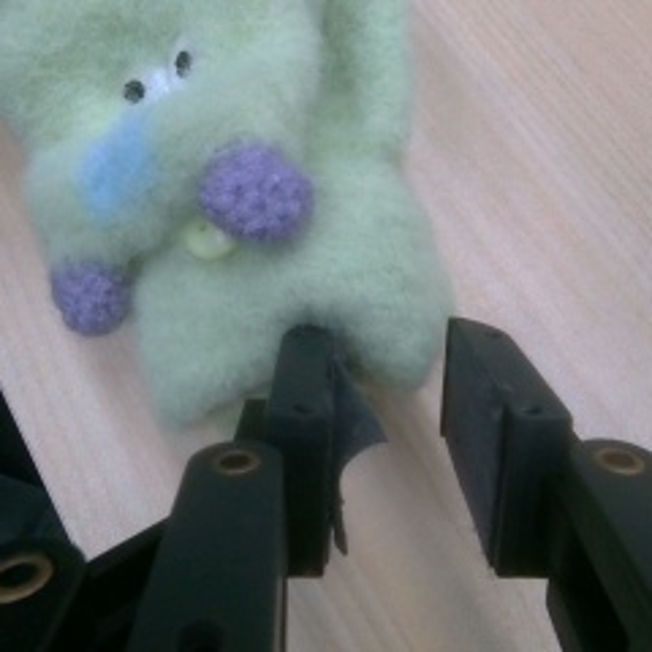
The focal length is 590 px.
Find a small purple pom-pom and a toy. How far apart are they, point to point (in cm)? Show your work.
Small purple pom-pom: at (254, 186), depth ≈ 11.3 cm
Toy: at (207, 115), depth ≈ 11.6 cm
Difference in the image plane ≈ 1.7 cm
Depth difference = 11.6 - 11.3 = 0.3 cm
Distance = √(difference in the image plane² + depth difference²) = √(1.7² + 0.3²) = 1.7 cm
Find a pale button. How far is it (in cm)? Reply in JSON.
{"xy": [210, 245], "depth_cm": 12.2}
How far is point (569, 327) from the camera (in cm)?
13.4
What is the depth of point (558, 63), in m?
0.151
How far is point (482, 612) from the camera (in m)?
0.120
